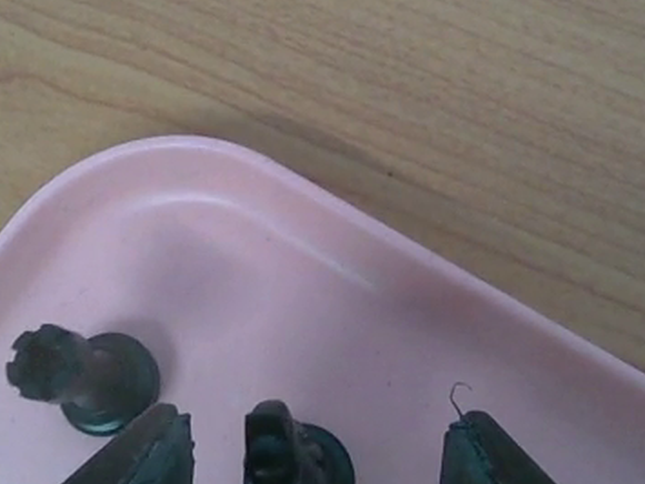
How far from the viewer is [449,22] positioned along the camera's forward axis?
0.14 metres

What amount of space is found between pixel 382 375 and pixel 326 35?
0.07 meters

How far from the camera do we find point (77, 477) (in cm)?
7.2

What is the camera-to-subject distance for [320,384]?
12.3cm

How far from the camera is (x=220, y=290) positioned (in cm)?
13.0

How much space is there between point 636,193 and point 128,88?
0.340 feet

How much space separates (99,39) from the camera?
0.15 m

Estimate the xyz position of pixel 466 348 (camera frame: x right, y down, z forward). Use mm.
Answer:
(24, 18, 120)

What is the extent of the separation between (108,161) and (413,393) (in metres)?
0.07

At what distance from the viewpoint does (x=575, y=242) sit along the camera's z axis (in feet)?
0.42

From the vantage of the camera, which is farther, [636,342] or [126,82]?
[126,82]

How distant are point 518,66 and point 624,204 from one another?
34mm

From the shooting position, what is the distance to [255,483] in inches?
3.70

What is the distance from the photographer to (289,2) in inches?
5.98

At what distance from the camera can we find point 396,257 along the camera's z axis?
11.9 cm

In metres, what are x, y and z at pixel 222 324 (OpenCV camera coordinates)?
(-0.018, 0.015, 0.128)

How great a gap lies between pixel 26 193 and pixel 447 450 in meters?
0.10

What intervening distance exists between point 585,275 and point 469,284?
0.03 meters

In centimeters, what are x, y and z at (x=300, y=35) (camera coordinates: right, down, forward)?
(-0.5, -4.4, 14.9)

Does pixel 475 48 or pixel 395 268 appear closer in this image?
pixel 395 268

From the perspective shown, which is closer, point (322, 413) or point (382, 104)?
point (322, 413)
